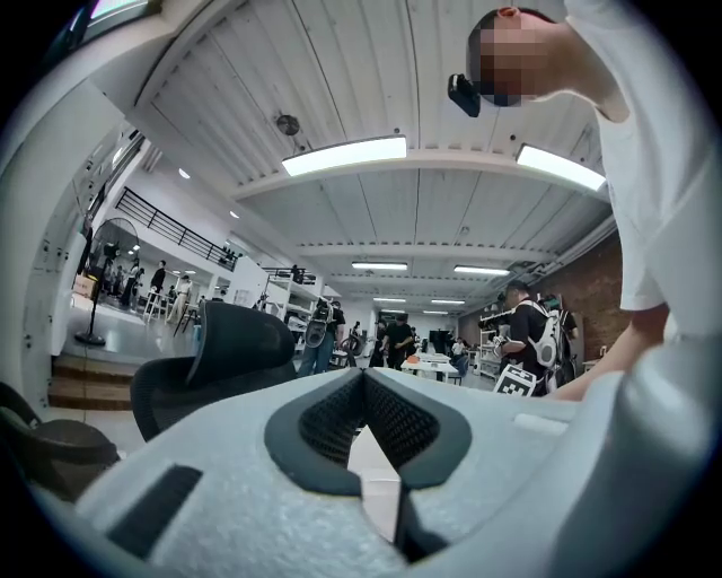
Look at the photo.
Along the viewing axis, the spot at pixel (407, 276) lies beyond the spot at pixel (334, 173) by 3.0 meters.
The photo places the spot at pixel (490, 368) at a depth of 3.9 meters.
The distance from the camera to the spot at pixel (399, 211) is 2.4 meters.
